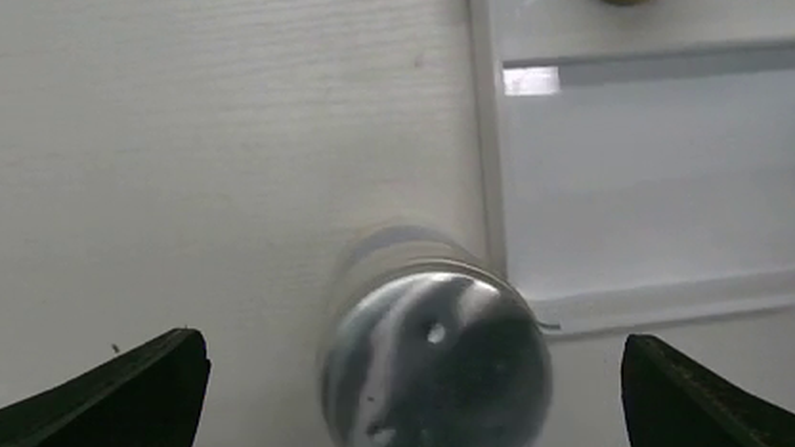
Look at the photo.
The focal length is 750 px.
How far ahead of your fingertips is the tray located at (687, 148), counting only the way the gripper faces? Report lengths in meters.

0.165 meters more.

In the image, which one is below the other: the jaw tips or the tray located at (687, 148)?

In the image, the jaw tips are below the tray located at (687, 148).

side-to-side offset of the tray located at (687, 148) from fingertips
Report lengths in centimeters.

Close to 11.3 centimeters to the right.

